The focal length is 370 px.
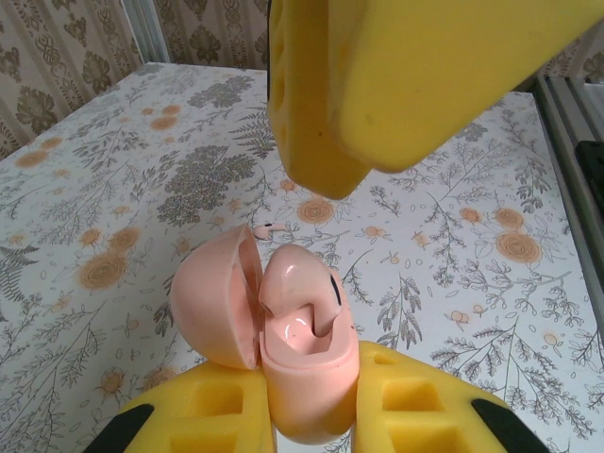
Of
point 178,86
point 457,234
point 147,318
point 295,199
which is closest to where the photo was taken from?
point 147,318

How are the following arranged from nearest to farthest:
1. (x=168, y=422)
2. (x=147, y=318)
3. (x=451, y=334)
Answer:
(x=168, y=422)
(x=451, y=334)
(x=147, y=318)

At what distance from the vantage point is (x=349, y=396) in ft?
0.23

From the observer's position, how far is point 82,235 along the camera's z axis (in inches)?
15.34

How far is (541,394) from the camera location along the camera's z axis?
0.836 feet

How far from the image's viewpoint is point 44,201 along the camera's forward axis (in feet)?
1.42

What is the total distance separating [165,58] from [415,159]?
2.765 ft

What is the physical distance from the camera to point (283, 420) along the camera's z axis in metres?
0.07

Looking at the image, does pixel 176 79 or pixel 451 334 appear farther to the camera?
pixel 176 79

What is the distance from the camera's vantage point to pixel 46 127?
576mm

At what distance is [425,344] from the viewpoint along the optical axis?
0.28 meters

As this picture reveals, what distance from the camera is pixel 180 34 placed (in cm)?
73.3

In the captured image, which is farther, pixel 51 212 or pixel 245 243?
pixel 51 212

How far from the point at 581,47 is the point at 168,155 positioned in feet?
2.11

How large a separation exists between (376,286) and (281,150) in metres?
0.26

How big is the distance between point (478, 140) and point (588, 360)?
0.992 feet

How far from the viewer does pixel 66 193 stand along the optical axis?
1.450ft

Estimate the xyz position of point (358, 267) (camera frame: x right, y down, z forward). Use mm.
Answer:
(49, 38, 342)

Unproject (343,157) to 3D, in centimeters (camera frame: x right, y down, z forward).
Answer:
(0.9, -1.6, 8.5)

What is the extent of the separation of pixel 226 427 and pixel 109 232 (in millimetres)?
387

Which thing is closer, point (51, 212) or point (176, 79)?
point (51, 212)

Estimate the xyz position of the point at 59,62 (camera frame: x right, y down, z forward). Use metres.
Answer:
(-0.391, -0.262, 0.580)

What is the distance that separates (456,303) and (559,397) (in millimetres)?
92
